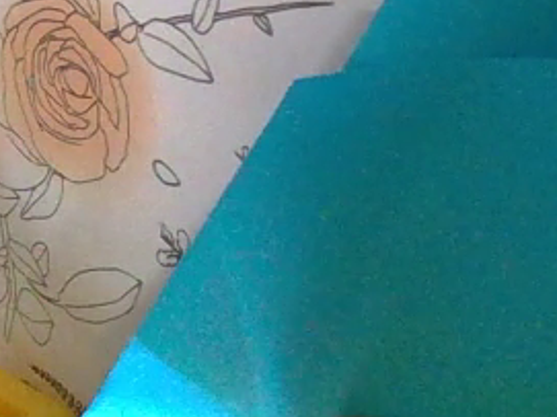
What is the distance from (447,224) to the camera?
0.242 feet

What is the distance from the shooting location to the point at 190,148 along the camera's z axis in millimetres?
97

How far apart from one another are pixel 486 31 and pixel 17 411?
0.096 m

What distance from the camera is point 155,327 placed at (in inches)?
3.96

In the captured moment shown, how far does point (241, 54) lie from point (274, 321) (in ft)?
0.097

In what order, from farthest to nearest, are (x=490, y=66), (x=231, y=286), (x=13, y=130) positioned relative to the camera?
1. (x=13, y=130)
2. (x=231, y=286)
3. (x=490, y=66)

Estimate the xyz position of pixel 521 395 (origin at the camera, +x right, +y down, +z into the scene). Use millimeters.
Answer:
(23, 17, 75)

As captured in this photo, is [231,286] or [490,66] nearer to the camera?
[490,66]

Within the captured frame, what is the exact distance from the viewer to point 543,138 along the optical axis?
0.216 feet

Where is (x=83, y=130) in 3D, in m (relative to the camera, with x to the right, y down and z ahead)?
(-0.026, -0.011, 0.108)

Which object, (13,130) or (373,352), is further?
(13,130)

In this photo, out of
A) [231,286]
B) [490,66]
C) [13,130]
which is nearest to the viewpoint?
[490,66]

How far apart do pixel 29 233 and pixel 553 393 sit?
8.3cm

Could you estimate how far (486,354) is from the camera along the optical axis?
0.076 metres

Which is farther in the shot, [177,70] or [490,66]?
[177,70]

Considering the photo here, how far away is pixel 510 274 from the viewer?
0.072m

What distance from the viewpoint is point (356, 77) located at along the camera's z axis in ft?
0.242

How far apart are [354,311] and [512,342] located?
17 millimetres

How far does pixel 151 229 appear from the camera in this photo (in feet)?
0.350

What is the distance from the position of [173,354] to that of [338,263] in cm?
2.9

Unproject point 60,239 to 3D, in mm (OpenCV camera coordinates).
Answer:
(-32, 4, 120)

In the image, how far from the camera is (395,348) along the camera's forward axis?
0.082 m
